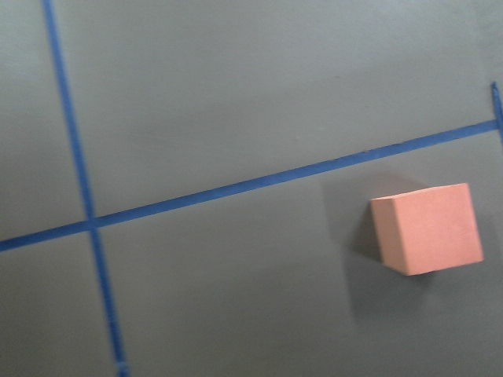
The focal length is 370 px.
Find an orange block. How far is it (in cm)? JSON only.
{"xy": [427, 229], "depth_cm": 28.6}
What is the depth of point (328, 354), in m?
0.34
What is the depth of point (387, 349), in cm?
33.8
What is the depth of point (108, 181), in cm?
34.6
